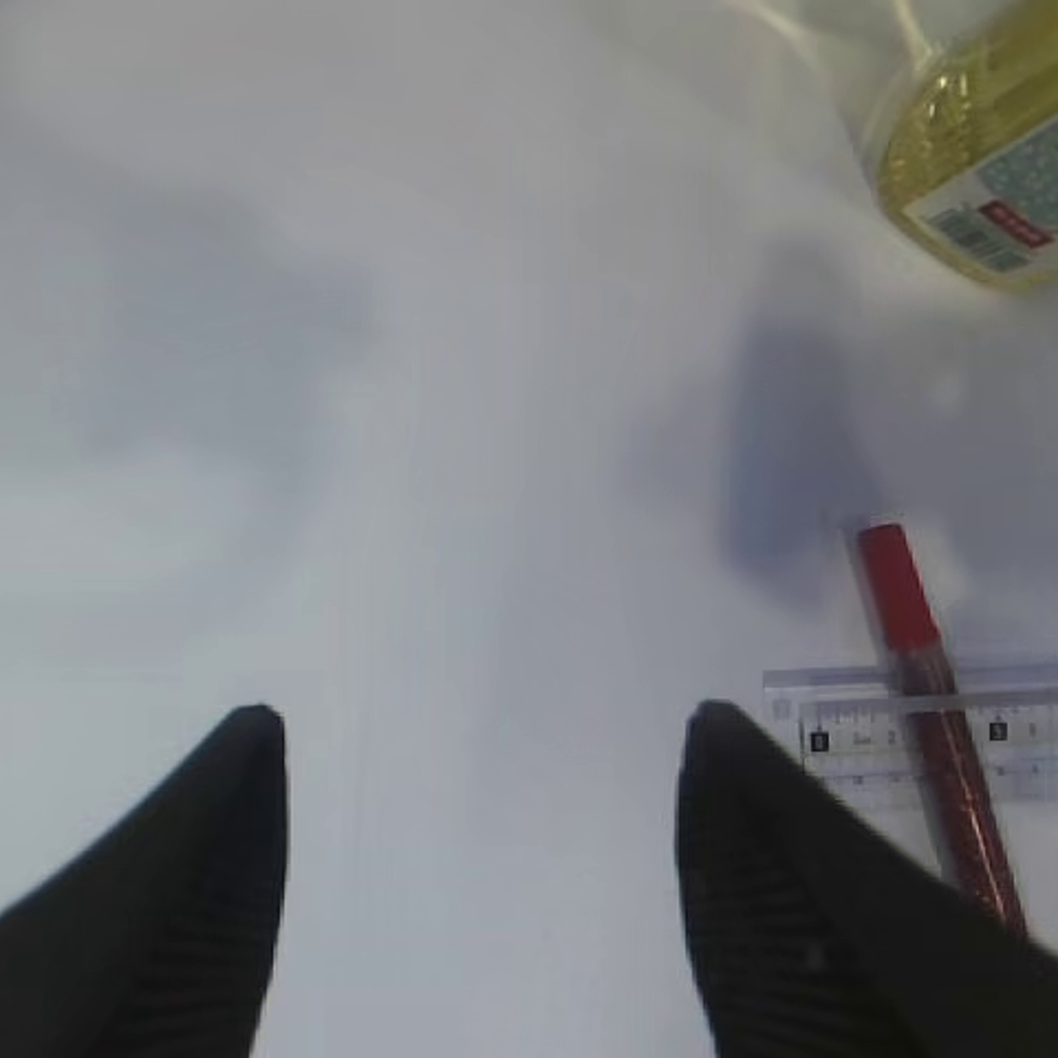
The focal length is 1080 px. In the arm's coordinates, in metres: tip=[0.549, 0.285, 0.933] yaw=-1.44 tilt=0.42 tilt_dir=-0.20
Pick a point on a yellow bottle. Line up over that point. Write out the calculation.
Yellow bottle: pixel (1026, 164)
Where the gripper would land: (387, 632)
Gap right in the image ≈ 0.141 m
Gap up in the image ≈ 0.112 m
Image right, in the arm's axes = (cos(yaw), sin(yaw)) = (cos(-1.44), sin(-1.44)) = (0.130, -0.991)
Image up, in the arm's axes = (-sin(yaw), cos(yaw)) = (0.991, 0.130)
Move = gap right · image right + gap up · image up = 0.141 · (0.130, -0.991) + 0.112 · (0.991, 0.130) = (0.129, -0.125) m
Goal = tip + move = (0.549, 0.285) + (0.129, -0.125) = (0.678, 0.160) m
Length of the move = √(0.129² + (-0.125)²) = 0.180 m
Lined up before the move (within 0.02 m)? 0.180 ≥ 0.02, so no
